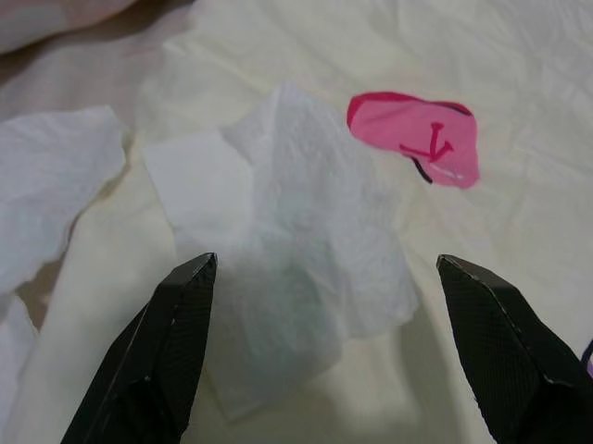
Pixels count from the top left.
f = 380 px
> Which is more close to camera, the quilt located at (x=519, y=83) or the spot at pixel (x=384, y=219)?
Between the quilt located at (x=519, y=83) and the spot at pixel (x=384, y=219), the lens is nearest to the spot at pixel (x=384, y=219).
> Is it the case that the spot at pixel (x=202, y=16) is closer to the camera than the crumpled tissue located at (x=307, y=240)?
No
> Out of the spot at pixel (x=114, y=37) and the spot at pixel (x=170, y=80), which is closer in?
Between the spot at pixel (x=114, y=37) and the spot at pixel (x=170, y=80), the one that comes first in depth is the spot at pixel (x=170, y=80).
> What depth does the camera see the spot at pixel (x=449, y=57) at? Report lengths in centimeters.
The spot at pixel (x=449, y=57) has a depth from the camera of 22.6cm.
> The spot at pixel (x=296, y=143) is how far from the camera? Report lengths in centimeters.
The spot at pixel (x=296, y=143) is at a depth of 13.6cm.
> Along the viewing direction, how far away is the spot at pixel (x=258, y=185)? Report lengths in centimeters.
Along the camera's viewing axis, the spot at pixel (x=258, y=185) is 13.4cm out.
